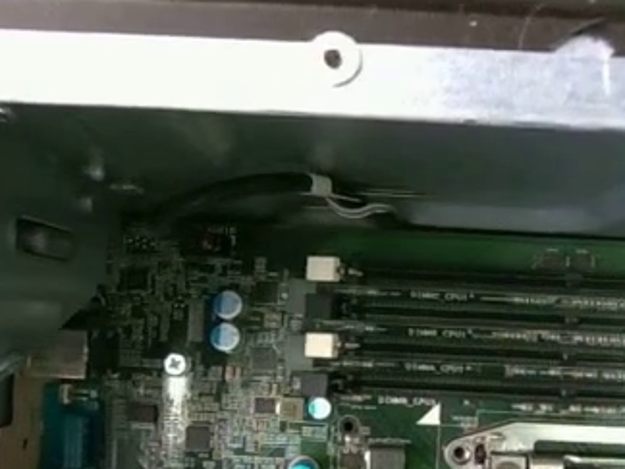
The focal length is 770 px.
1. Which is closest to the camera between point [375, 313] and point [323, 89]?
Point [323, 89]
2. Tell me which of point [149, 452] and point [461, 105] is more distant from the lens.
Point [149, 452]
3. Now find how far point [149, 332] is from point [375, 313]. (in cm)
Around 6.5 cm
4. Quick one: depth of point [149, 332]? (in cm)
Around 22.0 cm
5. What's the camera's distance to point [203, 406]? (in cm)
Around 21.6 cm
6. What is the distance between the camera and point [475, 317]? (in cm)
Around 21.2 cm
